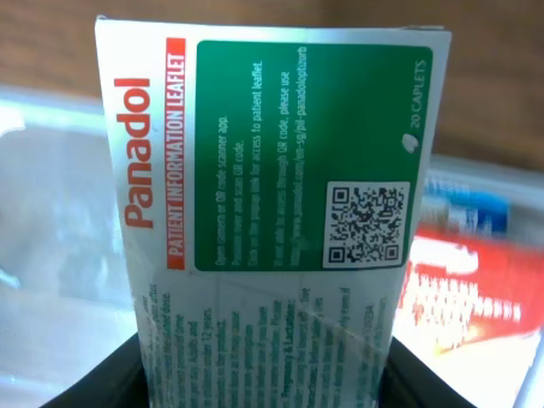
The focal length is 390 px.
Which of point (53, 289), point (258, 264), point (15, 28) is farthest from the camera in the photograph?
point (53, 289)

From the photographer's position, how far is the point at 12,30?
20.6 centimetres

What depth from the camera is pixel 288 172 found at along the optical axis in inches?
2.29

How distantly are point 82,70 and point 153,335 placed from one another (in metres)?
0.191

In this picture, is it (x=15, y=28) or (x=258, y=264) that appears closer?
(x=258, y=264)

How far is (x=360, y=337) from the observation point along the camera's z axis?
0.069 meters

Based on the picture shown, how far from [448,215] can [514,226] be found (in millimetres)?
59

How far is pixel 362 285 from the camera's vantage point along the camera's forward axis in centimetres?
6.6

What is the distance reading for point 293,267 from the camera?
2.45 inches

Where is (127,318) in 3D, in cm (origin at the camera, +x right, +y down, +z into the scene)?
(-8.9, 7.1, 23.7)

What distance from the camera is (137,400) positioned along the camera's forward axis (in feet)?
0.234

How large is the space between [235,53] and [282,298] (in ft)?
0.125

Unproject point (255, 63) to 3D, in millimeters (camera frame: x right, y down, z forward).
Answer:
(-2, -20, 54)

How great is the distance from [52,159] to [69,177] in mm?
14

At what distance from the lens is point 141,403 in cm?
7.2

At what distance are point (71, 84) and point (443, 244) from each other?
203mm

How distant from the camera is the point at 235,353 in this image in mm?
66

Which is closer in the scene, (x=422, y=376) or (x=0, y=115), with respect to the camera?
(x=422, y=376)

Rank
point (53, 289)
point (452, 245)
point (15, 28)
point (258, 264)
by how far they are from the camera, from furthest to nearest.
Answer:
point (53, 289)
point (15, 28)
point (452, 245)
point (258, 264)

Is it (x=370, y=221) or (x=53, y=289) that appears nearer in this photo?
(x=370, y=221)

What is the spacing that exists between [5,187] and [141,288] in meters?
0.210

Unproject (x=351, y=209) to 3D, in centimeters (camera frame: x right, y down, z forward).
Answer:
(1.2, 0.1, 6.1)

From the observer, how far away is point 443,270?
0.154m
